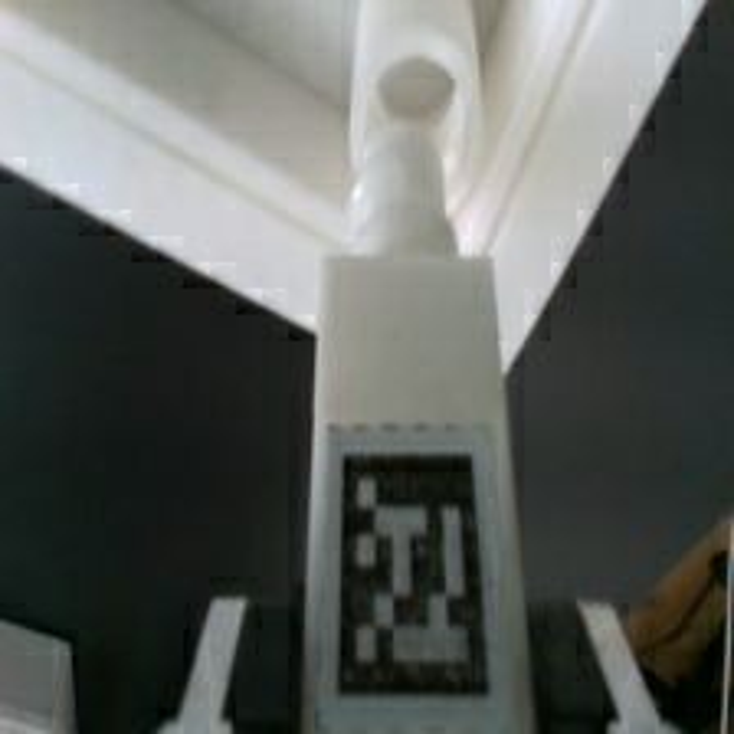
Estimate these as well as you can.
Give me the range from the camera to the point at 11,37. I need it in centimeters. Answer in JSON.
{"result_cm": 12.2}
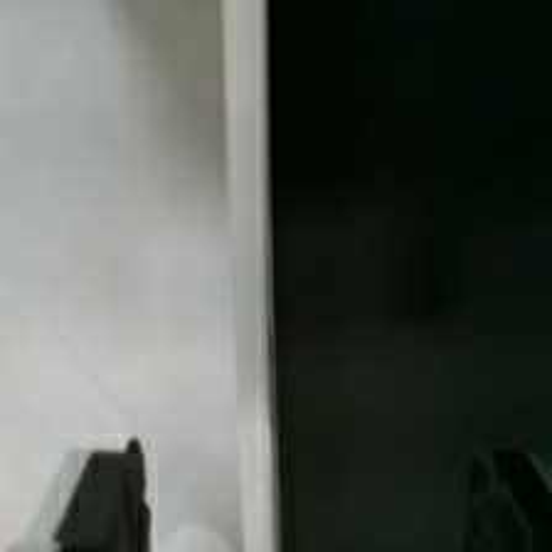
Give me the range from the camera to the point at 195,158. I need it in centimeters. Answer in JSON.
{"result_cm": 9.4}
